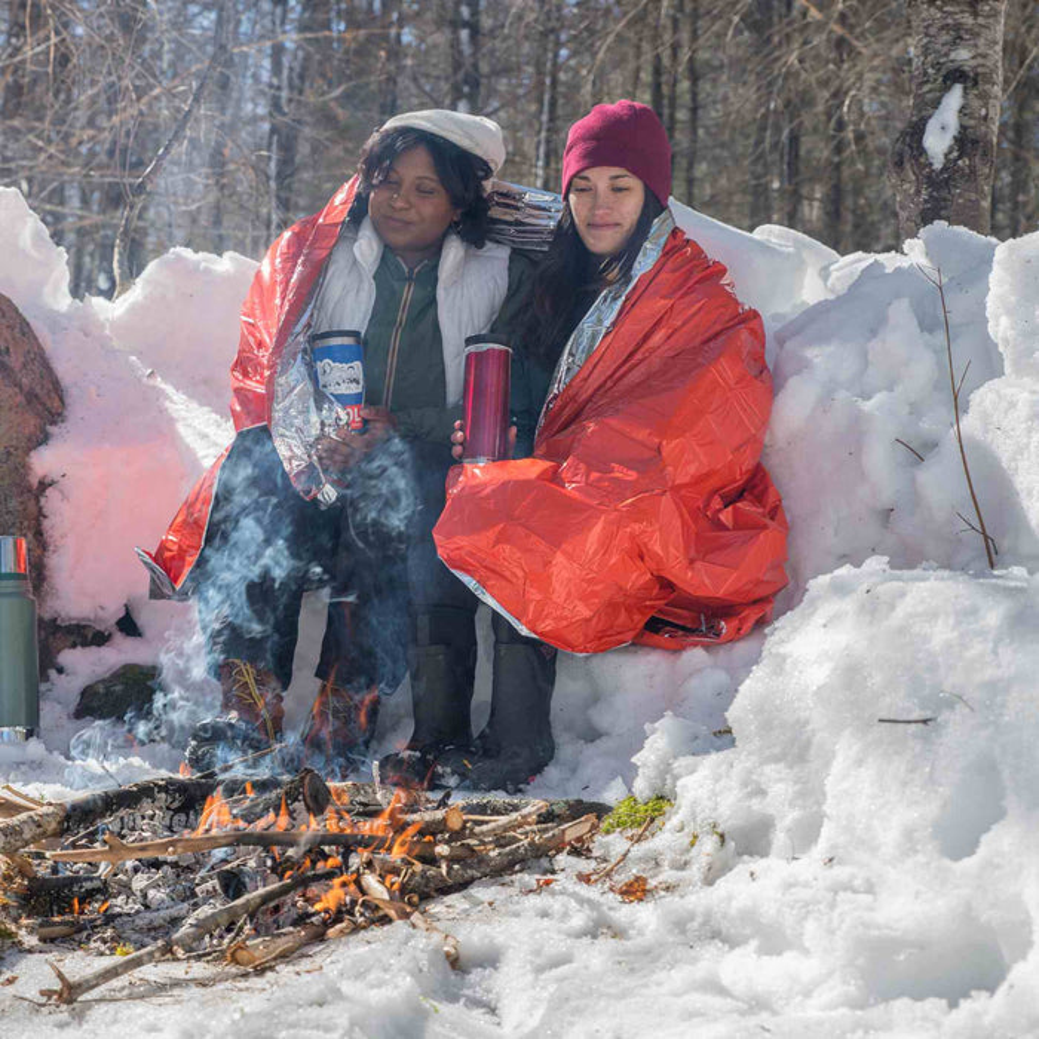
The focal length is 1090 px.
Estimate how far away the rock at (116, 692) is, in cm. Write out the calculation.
Opposite edges: (80, 692), (157, 692)
Physical span: about 27.2 cm
Span in the image = 157 - 80 = 77 px
Distance from the camera = focal length * physical span / span in the image = 1090 * 27.2 / 77 = 385.0 cm
